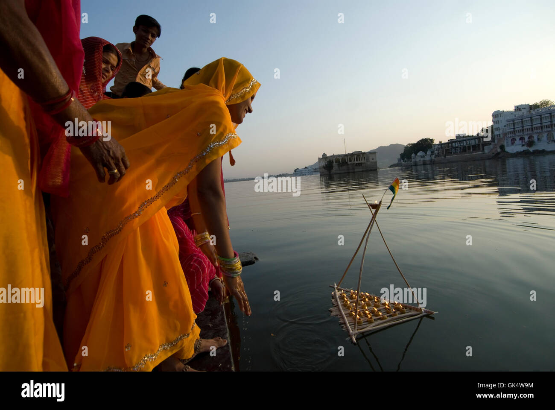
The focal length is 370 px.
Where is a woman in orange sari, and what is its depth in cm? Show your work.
Location: (141, 227)
Edge pixels: (101, 369), (207, 65)
Size in pixels = √((207 − 101)² + (369 − 65)²) = 322 px
Actual size ≈ 111.8 cm
Depth = focal length × actual size ÷ size in pixels = 370 × 111.8 ÷ 322 = 128.5 cm
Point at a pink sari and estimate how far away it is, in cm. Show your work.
Location: (193, 254)
Edge pixels: (185, 200), (202, 310)
Size in pixels = √((202 − 185)² + (310 − 200)²) = 111 px
Actual size ≈ 57.4 cm
Depth = focal length × actual size ÷ size in pixels = 370 × 57.4 ÷ 111 = 191.3 cm
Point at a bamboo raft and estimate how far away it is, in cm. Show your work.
Location: (368, 304)
Edge pixels: (363, 195), (371, 332)
Size in pixels = √((371 − 363)² + (332 − 195)²) = 137 px
Actual size ≈ 94.4 cm
Depth = focal length × actual size ÷ size in pixels = 370 × 94.4 ÷ 137 = 254.9 cm
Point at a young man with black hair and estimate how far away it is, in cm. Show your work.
Location: (140, 57)
Edge pixels: (120, 95), (150, 16)
Size in pixels = √((150 − 120)² + (95 − 16)²) = 85 px
Actual size ≈ 68.1 cm
Depth = focal length × actual size ÷ size in pixels = 370 × 68.1 ÷ 85 = 296.4 cm
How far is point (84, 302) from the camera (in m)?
1.228
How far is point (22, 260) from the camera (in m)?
1.029
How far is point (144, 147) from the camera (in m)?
1.292
